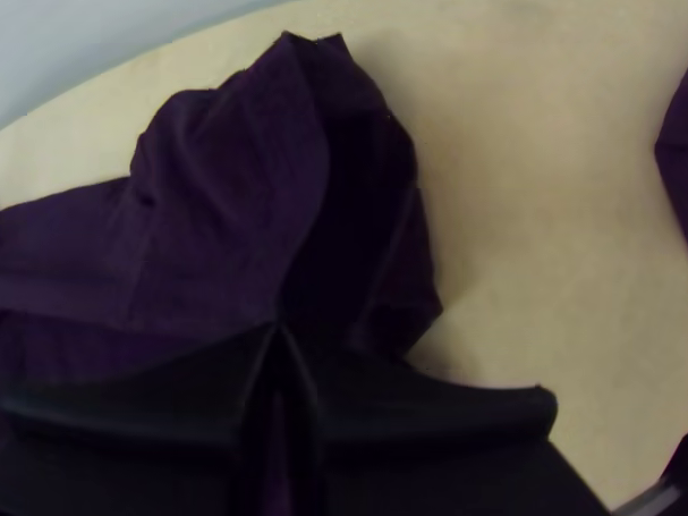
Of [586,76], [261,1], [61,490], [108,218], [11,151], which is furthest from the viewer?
[11,151]

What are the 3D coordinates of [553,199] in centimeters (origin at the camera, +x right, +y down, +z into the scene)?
(10.7, -2.7, 17.5)

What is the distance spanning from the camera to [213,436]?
0.036 metres

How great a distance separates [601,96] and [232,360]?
222 mm

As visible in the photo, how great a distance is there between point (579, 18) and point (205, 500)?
0.902ft

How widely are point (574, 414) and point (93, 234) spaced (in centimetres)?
33.5

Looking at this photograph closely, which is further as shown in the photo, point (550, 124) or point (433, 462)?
point (550, 124)

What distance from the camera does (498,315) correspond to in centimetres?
17.7

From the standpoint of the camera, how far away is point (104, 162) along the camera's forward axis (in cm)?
27.5

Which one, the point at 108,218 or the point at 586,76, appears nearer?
the point at 586,76

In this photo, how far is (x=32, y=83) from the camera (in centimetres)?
32.4

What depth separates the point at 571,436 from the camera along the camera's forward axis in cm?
15.7

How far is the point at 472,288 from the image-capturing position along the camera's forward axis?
0.600 ft

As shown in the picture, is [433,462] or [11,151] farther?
[11,151]

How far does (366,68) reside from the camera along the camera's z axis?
0.213m

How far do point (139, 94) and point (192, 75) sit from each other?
0.058 m

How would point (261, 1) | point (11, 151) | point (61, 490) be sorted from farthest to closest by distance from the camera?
point (11, 151), point (261, 1), point (61, 490)

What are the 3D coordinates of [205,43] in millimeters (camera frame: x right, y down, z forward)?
(-104, -169, 258)

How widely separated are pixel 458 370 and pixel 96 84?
39.3cm

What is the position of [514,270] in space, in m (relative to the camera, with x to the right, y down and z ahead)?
(0.083, 0.007, 0.178)

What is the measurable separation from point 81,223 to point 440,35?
0.297 meters

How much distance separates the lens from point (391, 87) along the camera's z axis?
207 millimetres

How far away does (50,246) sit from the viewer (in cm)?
26.9
